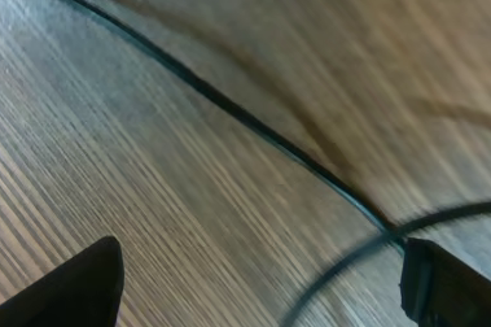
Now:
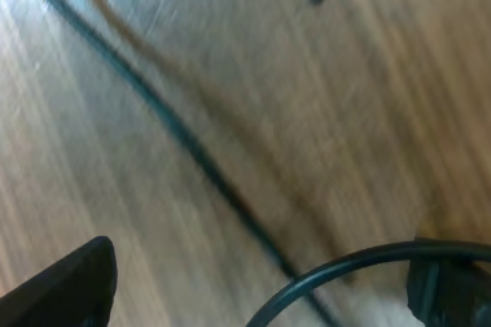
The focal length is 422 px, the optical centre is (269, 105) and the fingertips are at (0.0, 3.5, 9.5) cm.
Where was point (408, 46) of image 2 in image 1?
out of view
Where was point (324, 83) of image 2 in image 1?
out of view
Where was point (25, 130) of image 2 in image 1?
[17, 85]
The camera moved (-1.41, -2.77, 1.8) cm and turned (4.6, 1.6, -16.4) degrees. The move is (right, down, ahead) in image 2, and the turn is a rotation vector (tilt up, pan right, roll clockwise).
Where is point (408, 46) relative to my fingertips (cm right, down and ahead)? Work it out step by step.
Same point in image 1: out of view, so can't triangulate
Depth by eye ≈ 9.7 cm
Right of the camera = (x - centre x) × depth / focal length = (408 - 269) × 9.7 / 422 = 3.2 cm
Down from the camera = (y - centre y) × depth / focal length = (46 - 105) × 9.7 / 422 = -1.4 cm
From the fingertips = (right, down, depth) - fingertips = (3.2, -1.4, 9.7) - (0.0, 3.5, 9.5) = (3.2, -4.9, 0.2) cm
Between the fingers? no
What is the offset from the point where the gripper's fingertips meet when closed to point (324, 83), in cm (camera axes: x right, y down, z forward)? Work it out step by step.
Same point in image 1: out of view, so can't triangulate
Depth by eye ≈ 10.2 cm
Right of the camera = (x - centre x) × depth / focal length = (324 - 269) × 10.2 / 422 = 1.3 cm
Down from the camera = (y - centre y) × depth / focal length = (83 - 105) × 10.2 / 422 = -0.5 cm
From the fingertips = (right, down, depth) - fingertips = (1.3, -0.5, 10.2) - (0.0, 3.5, 9.5) = (1.3, -4.0, 0.7) cm
Between the fingers? no
